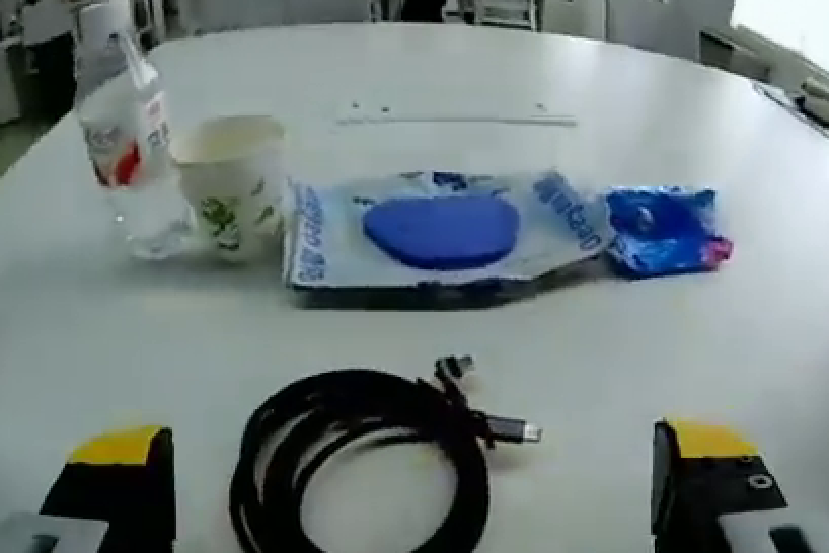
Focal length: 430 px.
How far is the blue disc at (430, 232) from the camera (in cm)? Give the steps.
Physical span ≈ 10.2 cm
Edges: (371, 238), (518, 225)
Span in pixels = √((518 − 371)² + (238 − 225)²) = 148 px
Depth = focal length × physical span / span in pixels = 430 × 10.2 / 148 = 29.6 cm
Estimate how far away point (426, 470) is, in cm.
16.8
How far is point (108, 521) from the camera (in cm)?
5.4
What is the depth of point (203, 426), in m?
0.175
